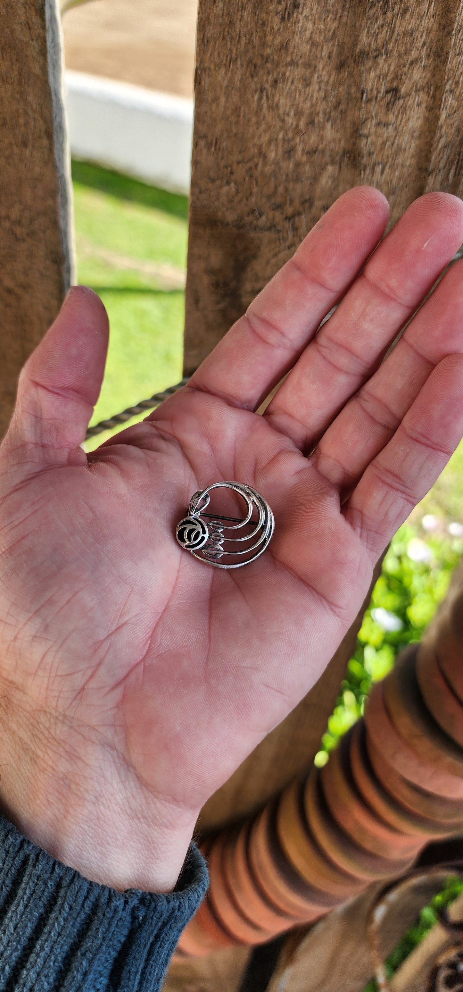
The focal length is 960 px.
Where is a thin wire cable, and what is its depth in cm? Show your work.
Pixel: (135, 410)
Edges: (85, 436), (188, 378)
Span in the image = √((188 - 85)² + (436 - 378)²) = 118 px
Physical span ≈ 4.5 cm
Distance = focal length × physical span / span in the image = 960 × 4.5 / 118 = 36.6 cm
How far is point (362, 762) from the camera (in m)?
0.365
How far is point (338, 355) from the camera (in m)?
0.347
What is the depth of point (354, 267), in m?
0.338
